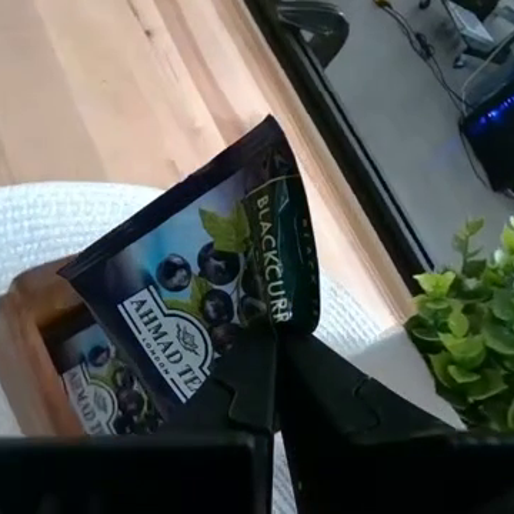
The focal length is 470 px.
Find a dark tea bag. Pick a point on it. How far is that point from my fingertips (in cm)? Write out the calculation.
Where the fingertips would meet: at (282, 337), depth ≈ 10.9 cm
Dark tea bag: at (203, 270), depth ≈ 11.0 cm
Ahead = object depth − fingertip depth = 11.0 − 10.9 = 0.1 cm
Right of the fingertips ≈ -1.8 cm
Down from the fingertips ≈ -1.6 cm
Straight-line distance = √(ahead² + right² + down²) = √(0.1² + (-1.8)² + (-1.6)²) = 2.4 cm
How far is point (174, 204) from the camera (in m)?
0.109
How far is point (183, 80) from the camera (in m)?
0.309
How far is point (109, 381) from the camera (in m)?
0.145
